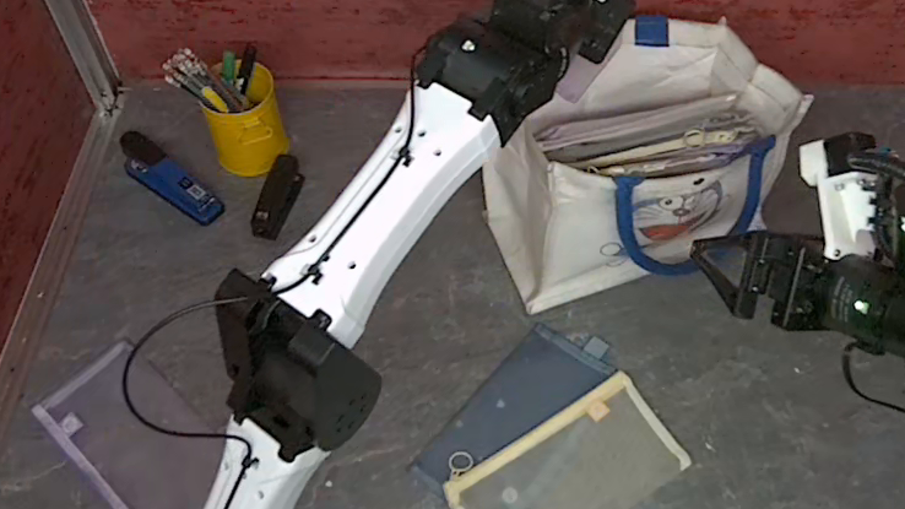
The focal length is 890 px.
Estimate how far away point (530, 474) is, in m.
0.885
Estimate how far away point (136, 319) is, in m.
1.007
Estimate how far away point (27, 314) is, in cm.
105.8
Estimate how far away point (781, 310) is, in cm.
62.7
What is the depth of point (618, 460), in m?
0.904
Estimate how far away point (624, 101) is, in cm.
106.4
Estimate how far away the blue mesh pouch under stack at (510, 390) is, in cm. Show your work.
Physical span ≈ 22.7 cm
Endpoints: (420, 445), (600, 336)
Span in pixels = √((600 - 420)² + (445 - 336)²) = 210 px
Distance = focal length × physical span / span in pixels = 890 × 22.7 / 210 = 96.2 cm
